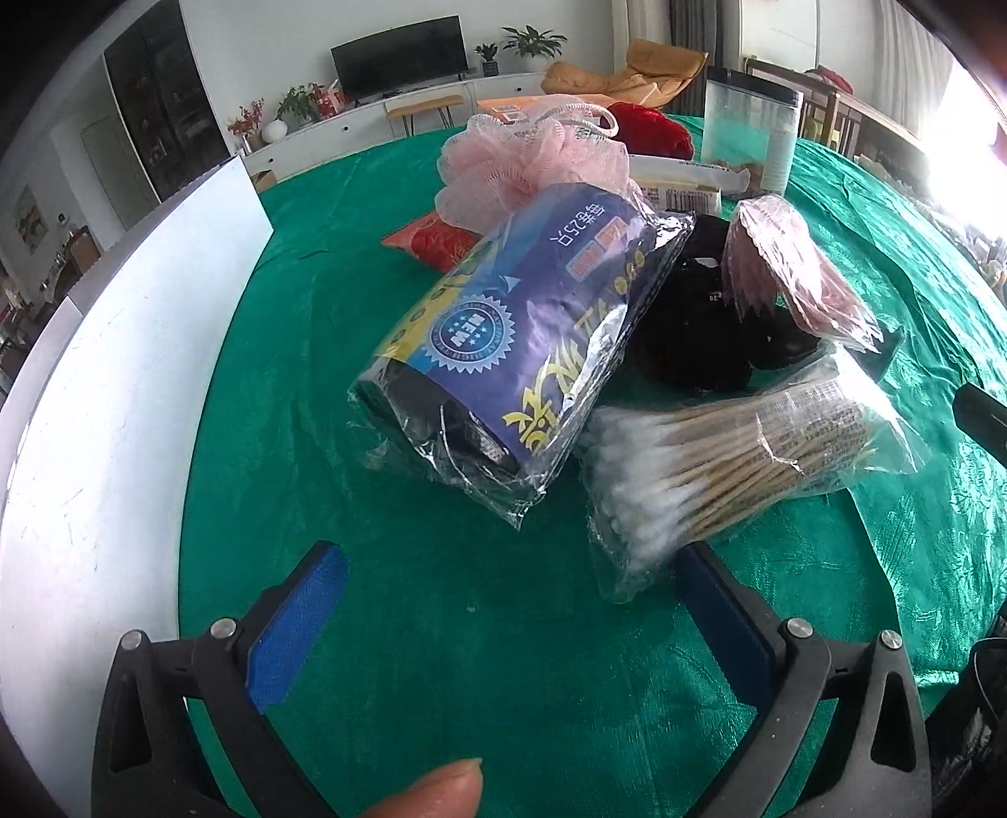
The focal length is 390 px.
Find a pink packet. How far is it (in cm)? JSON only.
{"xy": [787, 271], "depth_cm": 7.8}
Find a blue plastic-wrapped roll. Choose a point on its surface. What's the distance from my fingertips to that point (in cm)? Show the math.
Where the fingertips would meet: at (508, 532), depth ~ 13.1 cm
Blue plastic-wrapped roll: at (523, 353), depth ~ 9.1 cm
Forward = object depth - fingertip depth = 9.1 - 13.1 = -4.0 cm
Right of the fingertips ~ 0.4 cm
Down from the fingertips ~ -5.3 cm
Distance = sqrt(forward**2 + right**2 + down**2) = sqrt((-4.0)**2 + 0.4**2 + (-5.3)**2) = 6.7 cm
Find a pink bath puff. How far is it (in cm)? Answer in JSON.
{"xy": [529, 164], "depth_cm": 13.0}
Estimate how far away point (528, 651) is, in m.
0.099
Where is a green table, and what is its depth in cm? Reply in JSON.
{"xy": [441, 630], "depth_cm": 10.5}
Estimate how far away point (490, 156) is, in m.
0.136
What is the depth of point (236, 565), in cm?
12.0
